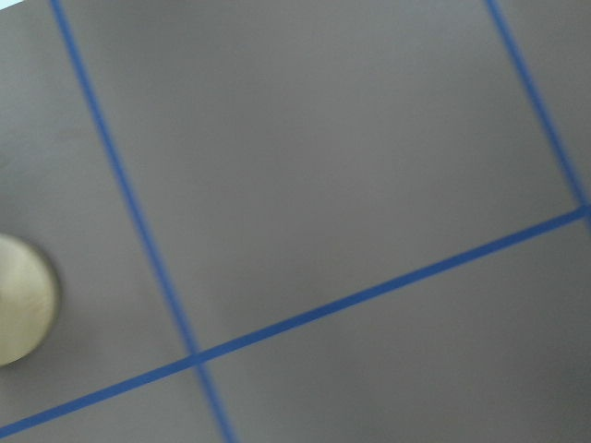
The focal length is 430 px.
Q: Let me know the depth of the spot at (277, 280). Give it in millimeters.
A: About 409 millimeters
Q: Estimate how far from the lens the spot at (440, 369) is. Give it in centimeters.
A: About 39.9 centimeters
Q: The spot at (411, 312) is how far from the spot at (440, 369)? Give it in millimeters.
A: About 59 millimeters
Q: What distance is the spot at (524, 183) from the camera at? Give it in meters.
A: About 0.403 meters
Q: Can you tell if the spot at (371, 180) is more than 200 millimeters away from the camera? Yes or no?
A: Yes
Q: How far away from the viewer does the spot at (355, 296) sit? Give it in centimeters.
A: About 40.6 centimeters
